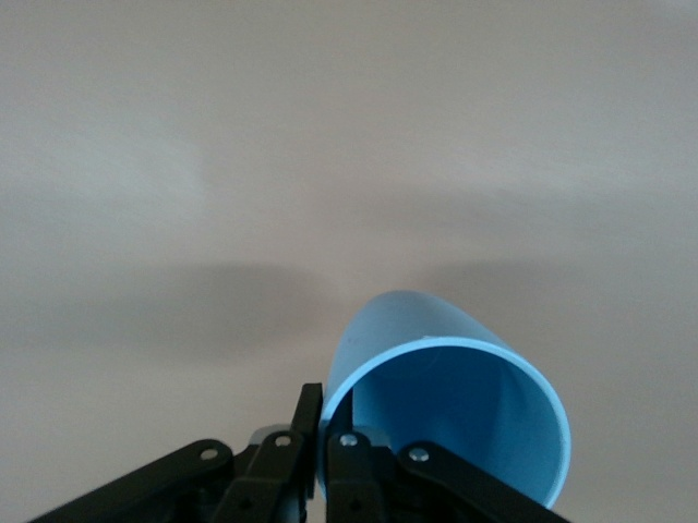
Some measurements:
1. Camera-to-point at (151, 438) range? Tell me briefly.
Depth: 12.8 inches.
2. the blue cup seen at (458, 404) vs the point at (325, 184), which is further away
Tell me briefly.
The point at (325, 184) sits farther back.
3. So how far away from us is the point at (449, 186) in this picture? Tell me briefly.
12.5 inches.
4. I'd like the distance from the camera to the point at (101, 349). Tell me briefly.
12.2 inches from the camera.
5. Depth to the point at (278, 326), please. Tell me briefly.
Looks like 12.6 inches.
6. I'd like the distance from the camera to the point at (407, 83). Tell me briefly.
It's 11.9 inches away.
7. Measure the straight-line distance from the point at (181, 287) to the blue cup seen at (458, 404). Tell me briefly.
About 8.3 inches apart.
